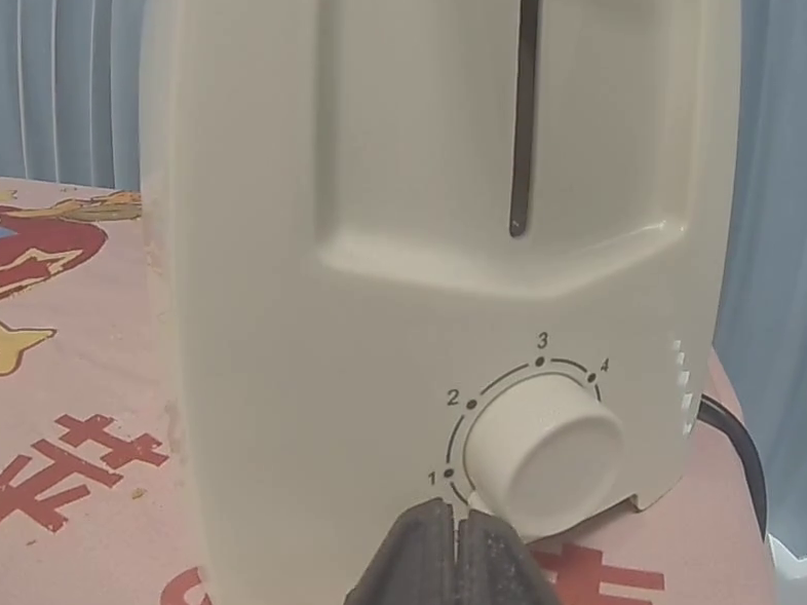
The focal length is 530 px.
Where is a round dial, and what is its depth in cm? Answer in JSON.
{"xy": [539, 452], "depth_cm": 9.0}
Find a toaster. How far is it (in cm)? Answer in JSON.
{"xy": [444, 36], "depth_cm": 8.2}
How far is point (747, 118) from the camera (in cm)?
79.1
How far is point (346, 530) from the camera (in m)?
0.091
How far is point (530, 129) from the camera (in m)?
0.092
